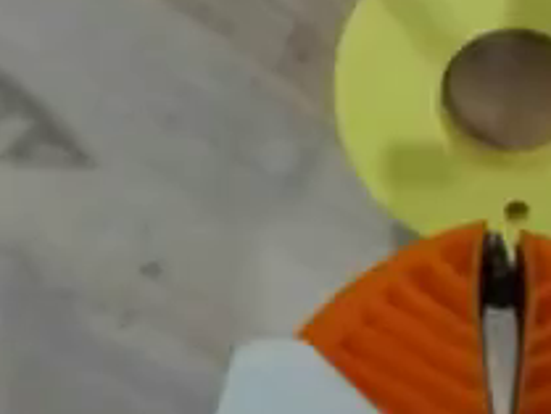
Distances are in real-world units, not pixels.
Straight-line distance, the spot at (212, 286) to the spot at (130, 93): 0.06 metres.
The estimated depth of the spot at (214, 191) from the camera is 0.27 metres.
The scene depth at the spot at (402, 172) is 0.24 metres.
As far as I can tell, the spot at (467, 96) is 0.24 metres from the camera.
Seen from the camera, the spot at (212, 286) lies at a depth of 0.29 metres.
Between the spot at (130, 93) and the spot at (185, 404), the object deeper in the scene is the spot at (185, 404).
